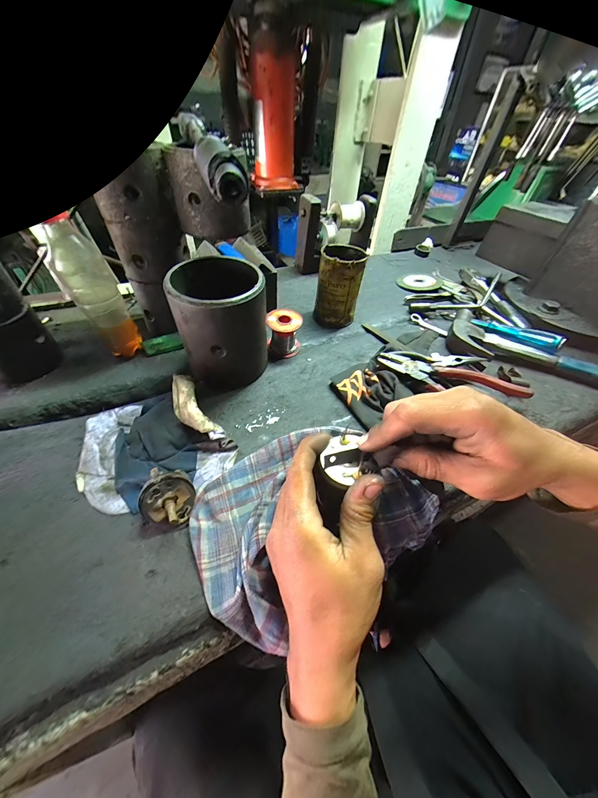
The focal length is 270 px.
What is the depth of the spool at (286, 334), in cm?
41.3
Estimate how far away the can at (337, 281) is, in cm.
45.9
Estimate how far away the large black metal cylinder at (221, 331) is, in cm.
35.0
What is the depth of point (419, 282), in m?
0.598
